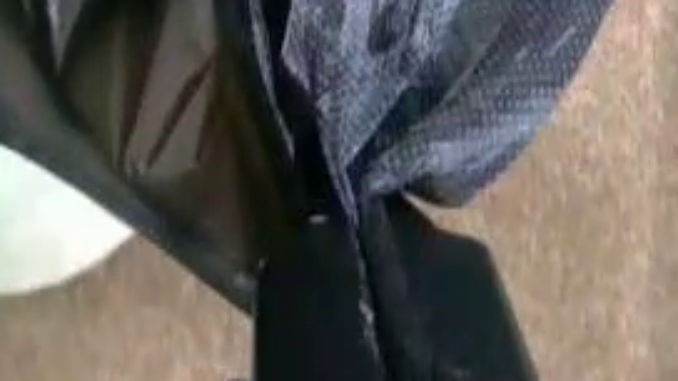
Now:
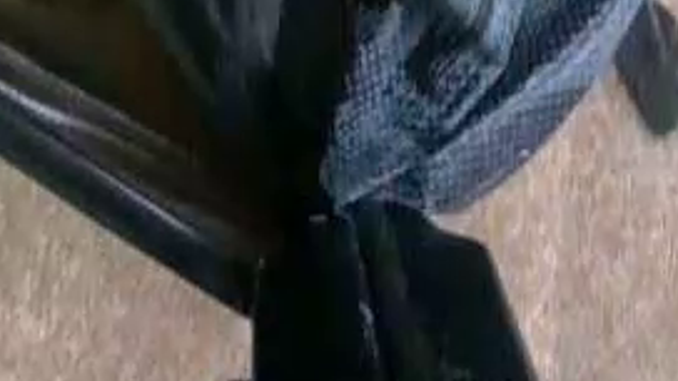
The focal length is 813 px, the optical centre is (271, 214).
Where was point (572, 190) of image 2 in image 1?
[660, 198]
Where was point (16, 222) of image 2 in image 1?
[205, 292]
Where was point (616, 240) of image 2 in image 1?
out of view
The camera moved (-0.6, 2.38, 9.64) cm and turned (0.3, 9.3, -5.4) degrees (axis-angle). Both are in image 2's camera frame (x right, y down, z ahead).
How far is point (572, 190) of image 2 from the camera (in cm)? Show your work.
Same point in image 1: (660, 198)
Lens distortion: small
Without the rotation = (660, 198) rotated by (-0.3, -9.3, 5.4) degrees = (508, 232)
Disparity in x = 508 - 572 = -64 px
Pixels from centre = 508 - 271 = 237 px
Depth = (focal length * move right - pixels from centre * move ahead) / disparity = (813 * (-0.6) - 237 * 9.64) / (-64) = (-487.8 - 2284.68) / (-64) = -2772.48 / (-64) = 43.3 cm
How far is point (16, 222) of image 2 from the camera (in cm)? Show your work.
Same point in image 1: (205, 292)
Lens distortion: small, but non-square pixels can throw off triangulation
Depth by eye: about 31.7 cm
